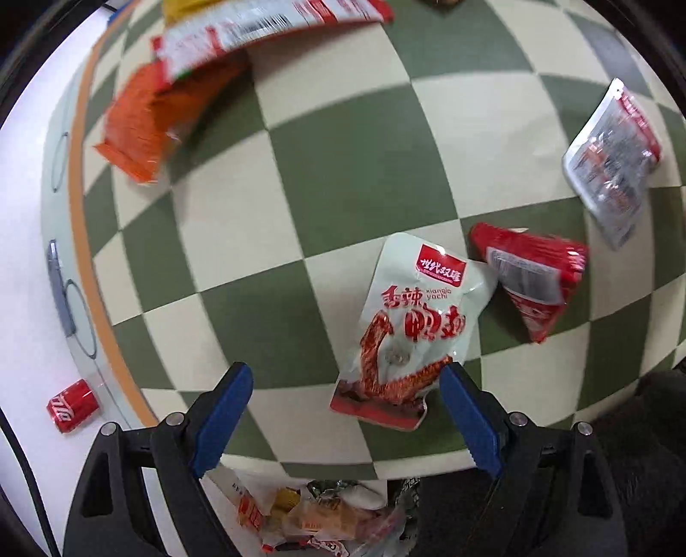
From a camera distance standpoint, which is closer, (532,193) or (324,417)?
(532,193)

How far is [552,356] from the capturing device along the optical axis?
12.0 centimetres

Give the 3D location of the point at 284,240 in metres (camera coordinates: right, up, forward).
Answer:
(-0.031, 0.028, 0.137)

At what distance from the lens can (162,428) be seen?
0.059m

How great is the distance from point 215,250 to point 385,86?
135mm

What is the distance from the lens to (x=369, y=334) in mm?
133

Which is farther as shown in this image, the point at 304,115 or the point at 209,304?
the point at 209,304

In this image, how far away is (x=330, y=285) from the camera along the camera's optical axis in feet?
0.456

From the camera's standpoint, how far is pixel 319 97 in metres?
0.110

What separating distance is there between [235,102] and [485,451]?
0.206m

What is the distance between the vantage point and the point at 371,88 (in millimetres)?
104

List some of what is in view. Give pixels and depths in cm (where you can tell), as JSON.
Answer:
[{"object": "Coca-Cola can", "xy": [72, 405]}, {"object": "crinkled red packet", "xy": [531, 274]}, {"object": "checkered worktop", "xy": [343, 171], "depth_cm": 12.0}, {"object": "white duck-wing packet", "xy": [407, 329], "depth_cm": 12.6}]

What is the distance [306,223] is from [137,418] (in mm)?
346

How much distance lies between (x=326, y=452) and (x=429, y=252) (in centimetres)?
16.0

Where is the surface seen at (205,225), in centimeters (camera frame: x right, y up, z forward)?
(-8.5, 4.2, 14.3)

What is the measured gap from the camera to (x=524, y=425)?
61mm

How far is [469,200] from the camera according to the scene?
0.110m

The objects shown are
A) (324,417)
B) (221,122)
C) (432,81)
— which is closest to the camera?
(432,81)
